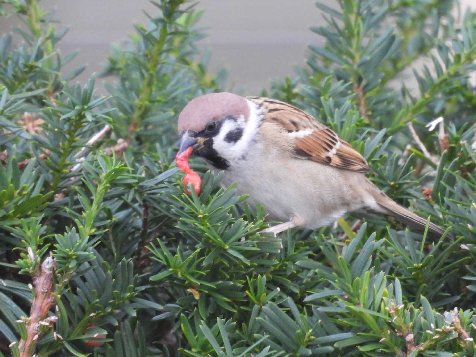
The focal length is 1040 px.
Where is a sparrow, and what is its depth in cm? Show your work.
Pixel: (285, 161)
Edge pixels: (182, 110), (440, 236)
Apparent span = √((440 − 182)² + (236 − 110)²) = 287 px
True span ≈ 12.6 cm
Distance from the camera = focal length × true span / apparent span = 1040 × 12.6 / 287 = 45.7 cm
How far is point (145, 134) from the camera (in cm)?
39.1
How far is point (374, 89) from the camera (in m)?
0.407
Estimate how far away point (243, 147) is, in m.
0.454
